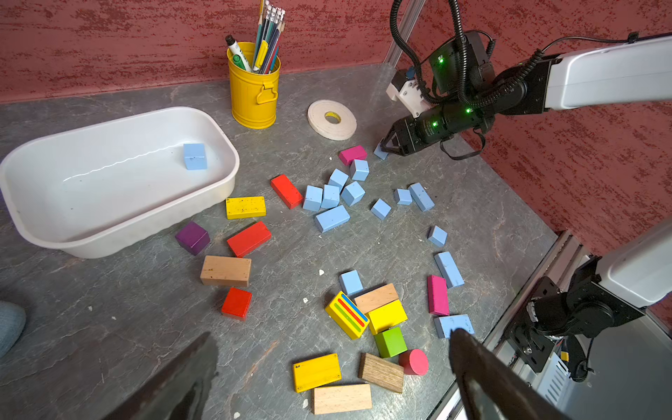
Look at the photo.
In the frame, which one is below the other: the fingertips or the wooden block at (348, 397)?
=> In the frame, the wooden block at (348, 397) is below the fingertips.
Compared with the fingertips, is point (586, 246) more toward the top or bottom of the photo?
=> Point (586, 246) is nearer the top of the photo than the fingertips.
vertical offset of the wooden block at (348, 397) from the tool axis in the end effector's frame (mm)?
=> It's 244 mm down in the gripper's frame.
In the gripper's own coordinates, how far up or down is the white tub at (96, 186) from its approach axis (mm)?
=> Go 43 mm down.
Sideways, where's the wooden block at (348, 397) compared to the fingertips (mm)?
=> My estimate is 20 mm to the right.
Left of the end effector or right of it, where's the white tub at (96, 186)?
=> Pretty sure it's left.
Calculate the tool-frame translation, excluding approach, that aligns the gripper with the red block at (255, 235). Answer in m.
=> Move the gripper 0.120 m to the left and 0.113 m down.
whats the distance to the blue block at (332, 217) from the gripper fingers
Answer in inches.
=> About 12.9 in straight-line.
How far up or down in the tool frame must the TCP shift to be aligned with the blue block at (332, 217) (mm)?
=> You'd move 117 mm down.
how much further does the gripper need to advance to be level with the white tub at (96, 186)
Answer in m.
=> 0.265 m.
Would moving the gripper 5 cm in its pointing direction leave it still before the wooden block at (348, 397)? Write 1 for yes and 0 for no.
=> 1
